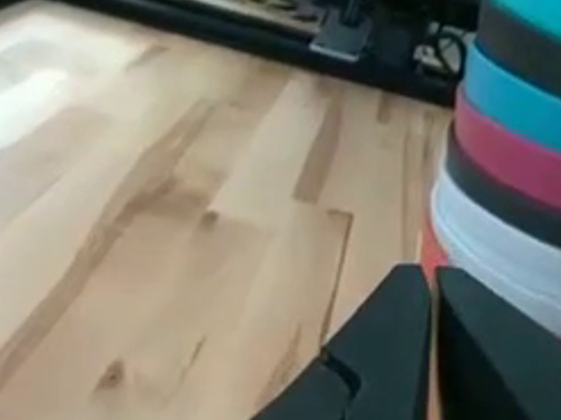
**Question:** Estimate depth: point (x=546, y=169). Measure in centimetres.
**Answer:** Around 22.9 cm.

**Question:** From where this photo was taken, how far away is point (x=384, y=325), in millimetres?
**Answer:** It's about 84 mm away.

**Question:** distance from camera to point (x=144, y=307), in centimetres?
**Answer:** The camera is 30.5 cm from point (x=144, y=307).

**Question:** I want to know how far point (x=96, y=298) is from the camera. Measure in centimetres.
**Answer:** Around 30.4 cm.

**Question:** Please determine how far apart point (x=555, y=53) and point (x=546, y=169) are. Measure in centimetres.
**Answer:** Roughly 3.7 cm in a straight line.

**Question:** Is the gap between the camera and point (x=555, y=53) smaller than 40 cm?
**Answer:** Yes.

